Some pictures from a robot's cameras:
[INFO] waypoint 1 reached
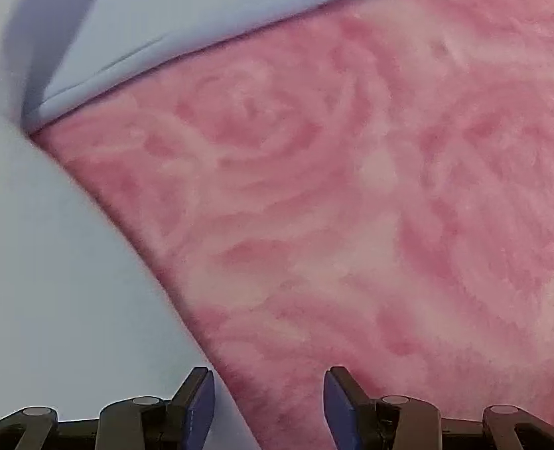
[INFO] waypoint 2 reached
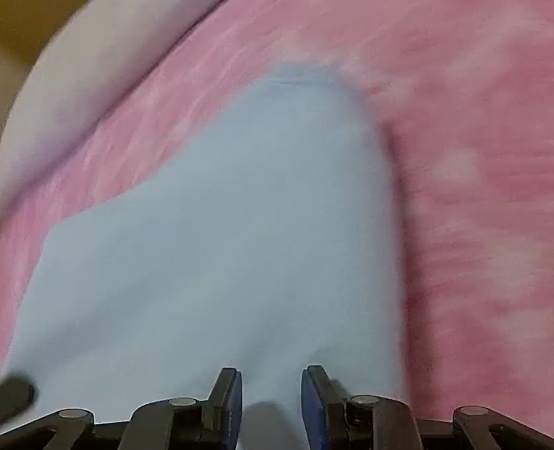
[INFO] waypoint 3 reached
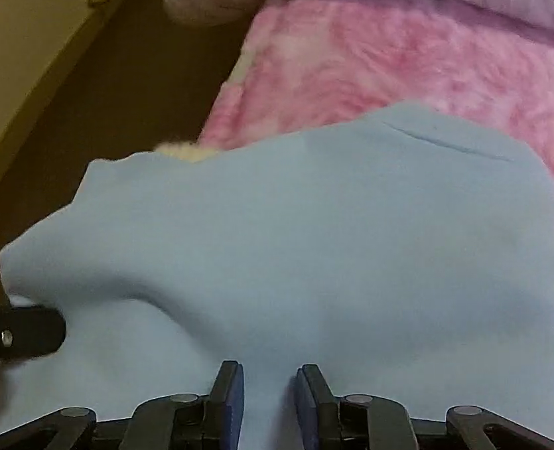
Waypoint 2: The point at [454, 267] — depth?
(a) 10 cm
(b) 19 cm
b
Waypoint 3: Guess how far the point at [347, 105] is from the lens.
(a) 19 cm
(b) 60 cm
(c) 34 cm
c
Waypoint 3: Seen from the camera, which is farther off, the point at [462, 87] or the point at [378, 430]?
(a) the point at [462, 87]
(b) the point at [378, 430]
a
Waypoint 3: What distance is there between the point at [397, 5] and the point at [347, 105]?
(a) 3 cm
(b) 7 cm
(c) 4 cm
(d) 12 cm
d
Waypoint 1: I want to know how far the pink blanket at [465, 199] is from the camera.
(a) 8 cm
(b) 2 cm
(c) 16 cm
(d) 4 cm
c
